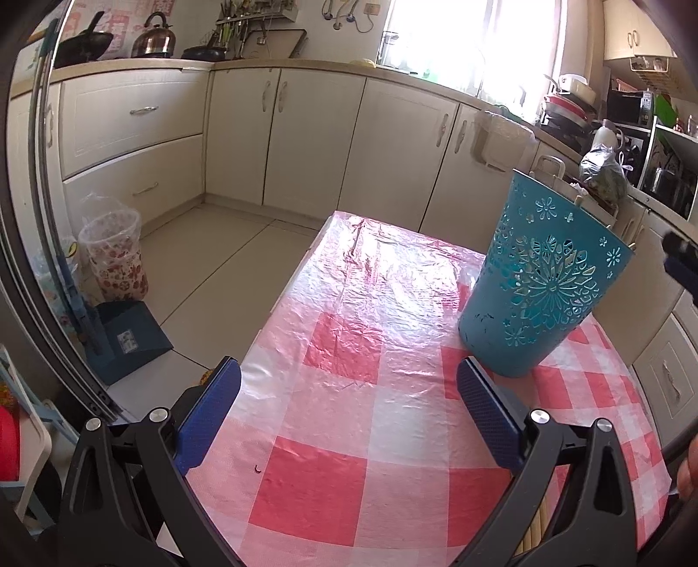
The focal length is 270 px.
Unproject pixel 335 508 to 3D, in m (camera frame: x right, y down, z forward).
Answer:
(-0.006, 0.119, 0.105)

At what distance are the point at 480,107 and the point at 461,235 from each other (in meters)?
0.566

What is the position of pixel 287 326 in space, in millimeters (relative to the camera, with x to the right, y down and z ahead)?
(-46, 33, 201)

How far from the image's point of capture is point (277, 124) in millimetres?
992

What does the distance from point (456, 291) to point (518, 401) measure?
24.3 cm

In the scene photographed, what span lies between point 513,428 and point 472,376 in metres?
0.033

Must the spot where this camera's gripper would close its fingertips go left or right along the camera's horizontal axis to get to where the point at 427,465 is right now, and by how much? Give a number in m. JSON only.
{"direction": "right", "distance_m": 0.051}

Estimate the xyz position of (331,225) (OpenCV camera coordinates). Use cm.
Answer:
(-2.0, -7.5, 34.6)

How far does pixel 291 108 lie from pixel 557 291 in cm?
115.3

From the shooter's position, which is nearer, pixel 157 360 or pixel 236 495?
pixel 236 495

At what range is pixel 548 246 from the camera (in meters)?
0.146

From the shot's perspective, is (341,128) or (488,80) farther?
(488,80)

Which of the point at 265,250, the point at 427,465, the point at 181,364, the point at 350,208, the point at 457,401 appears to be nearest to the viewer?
the point at 427,465

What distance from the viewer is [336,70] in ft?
2.693

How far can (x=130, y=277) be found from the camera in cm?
61.7

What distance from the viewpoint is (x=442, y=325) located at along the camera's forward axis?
25.0cm

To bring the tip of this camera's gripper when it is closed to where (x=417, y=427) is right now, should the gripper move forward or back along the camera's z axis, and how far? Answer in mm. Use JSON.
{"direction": "forward", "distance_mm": 27}

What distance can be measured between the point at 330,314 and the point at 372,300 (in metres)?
0.048

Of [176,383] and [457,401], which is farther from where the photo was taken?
[176,383]

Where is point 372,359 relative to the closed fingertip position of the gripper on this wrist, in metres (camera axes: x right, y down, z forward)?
(0.020, 0.023, 0.068)

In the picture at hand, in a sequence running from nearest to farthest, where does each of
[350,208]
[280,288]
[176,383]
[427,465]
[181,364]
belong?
[427,465], [176,383], [181,364], [280,288], [350,208]

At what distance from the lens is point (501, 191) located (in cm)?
93.9

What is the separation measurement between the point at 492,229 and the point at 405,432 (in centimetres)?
112.0

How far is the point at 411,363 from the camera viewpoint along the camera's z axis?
20.3 centimetres

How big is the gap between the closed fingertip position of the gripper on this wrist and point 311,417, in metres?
0.055

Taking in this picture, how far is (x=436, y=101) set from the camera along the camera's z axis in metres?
0.819

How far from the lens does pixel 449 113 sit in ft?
2.731
